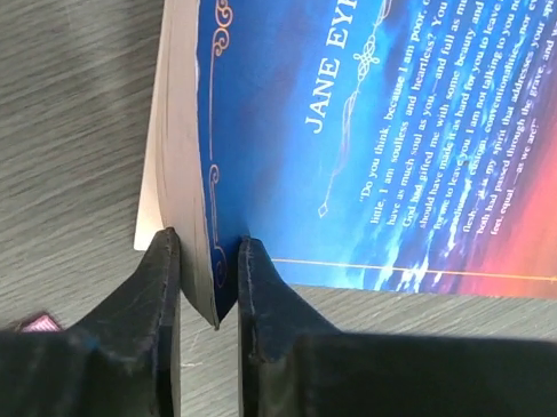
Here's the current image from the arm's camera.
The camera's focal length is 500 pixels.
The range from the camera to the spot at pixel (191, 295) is 14.1 centimeters.
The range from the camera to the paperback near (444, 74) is 15.7 centimeters.
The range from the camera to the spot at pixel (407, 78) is 15.3 centimeters.
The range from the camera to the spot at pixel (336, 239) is 16.3 centimeters.
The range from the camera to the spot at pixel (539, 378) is 3.5 centimeters.
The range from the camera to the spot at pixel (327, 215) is 15.9 centimeters.
